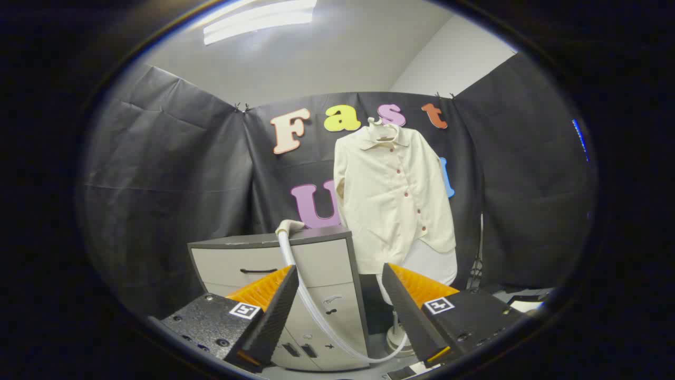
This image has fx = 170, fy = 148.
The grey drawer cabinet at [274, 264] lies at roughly 0.387 metres from the camera.
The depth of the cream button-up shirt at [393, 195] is 0.583 metres.
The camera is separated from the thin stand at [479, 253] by 0.950 metres.
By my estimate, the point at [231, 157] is 0.827 metres from the camera.
